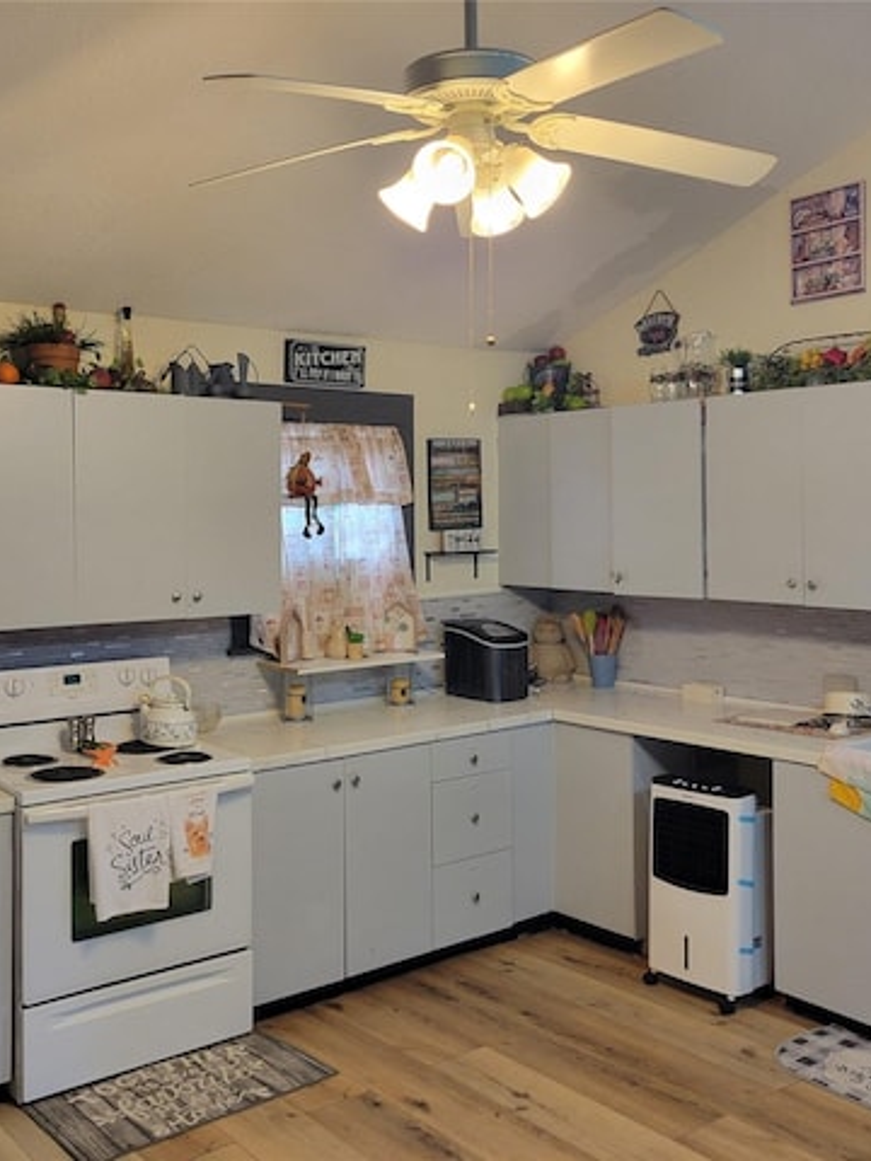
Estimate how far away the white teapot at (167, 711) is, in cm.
370.9
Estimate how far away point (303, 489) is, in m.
4.328
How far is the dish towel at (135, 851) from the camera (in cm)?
324.6
